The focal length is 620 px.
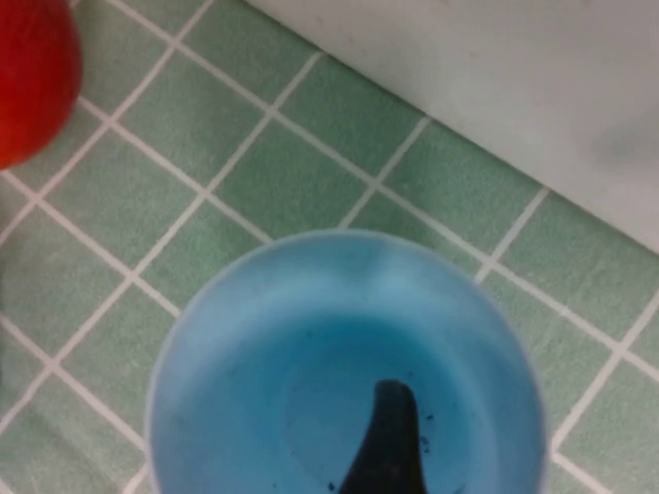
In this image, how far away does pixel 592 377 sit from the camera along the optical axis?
227 mm

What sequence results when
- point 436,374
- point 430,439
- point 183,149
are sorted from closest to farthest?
point 430,439 < point 436,374 < point 183,149

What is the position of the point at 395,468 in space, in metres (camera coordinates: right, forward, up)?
(0.010, 0.082, -0.028)

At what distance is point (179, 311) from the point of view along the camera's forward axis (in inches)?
9.46

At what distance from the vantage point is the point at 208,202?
256 mm

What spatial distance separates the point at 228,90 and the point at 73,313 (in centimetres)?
11.3

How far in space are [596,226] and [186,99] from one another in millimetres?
175

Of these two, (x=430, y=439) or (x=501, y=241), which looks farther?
(x=501, y=241)

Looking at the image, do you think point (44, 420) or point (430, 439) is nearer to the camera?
point (430, 439)

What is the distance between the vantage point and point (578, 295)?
23.7 centimetres

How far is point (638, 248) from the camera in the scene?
237 millimetres

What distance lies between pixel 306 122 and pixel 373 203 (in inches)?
1.87

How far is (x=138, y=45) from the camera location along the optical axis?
273 millimetres

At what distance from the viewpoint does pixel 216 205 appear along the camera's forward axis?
0.257 meters

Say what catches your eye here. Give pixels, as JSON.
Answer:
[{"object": "cup", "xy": [310, 351]}]

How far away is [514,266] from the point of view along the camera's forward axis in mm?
241

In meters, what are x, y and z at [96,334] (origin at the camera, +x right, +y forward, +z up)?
(-0.088, 0.245, -0.032)

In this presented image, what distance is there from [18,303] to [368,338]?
0.139m
